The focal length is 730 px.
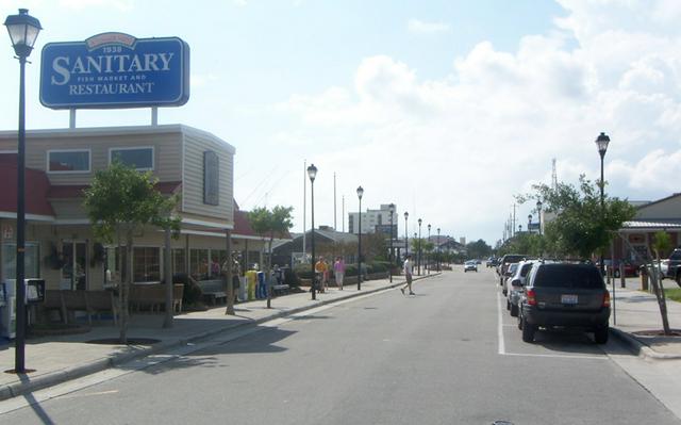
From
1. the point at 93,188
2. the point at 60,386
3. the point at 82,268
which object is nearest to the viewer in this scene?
the point at 60,386

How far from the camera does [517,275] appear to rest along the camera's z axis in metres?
20.7

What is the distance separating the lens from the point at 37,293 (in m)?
16.3

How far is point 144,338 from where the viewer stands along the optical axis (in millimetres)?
16109

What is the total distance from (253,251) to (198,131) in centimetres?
2196

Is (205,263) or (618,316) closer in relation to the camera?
(618,316)

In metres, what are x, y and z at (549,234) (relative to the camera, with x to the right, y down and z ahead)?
(7.62, 0.81, 26.55)

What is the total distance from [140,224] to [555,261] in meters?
10.1

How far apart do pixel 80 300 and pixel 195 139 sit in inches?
212

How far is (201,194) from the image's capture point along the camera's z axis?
70.0 feet

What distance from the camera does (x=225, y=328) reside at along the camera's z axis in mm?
18500

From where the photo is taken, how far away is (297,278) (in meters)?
37.2

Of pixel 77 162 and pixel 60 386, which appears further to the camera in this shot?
pixel 77 162

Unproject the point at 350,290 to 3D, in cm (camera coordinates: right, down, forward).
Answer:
(54, 415, 3894)

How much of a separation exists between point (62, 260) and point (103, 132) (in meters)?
4.70

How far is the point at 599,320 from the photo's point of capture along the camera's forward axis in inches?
597

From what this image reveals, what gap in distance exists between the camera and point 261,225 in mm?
31891

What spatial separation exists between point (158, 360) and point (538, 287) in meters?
7.99

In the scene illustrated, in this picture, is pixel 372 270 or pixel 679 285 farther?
pixel 372 270

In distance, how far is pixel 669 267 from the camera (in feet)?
128

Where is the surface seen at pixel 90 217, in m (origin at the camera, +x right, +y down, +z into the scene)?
(-5.27, 0.11, 15.38)

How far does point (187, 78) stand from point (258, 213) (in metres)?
10.9

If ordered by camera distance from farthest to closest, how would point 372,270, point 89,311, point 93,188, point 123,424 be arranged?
point 372,270, point 89,311, point 93,188, point 123,424
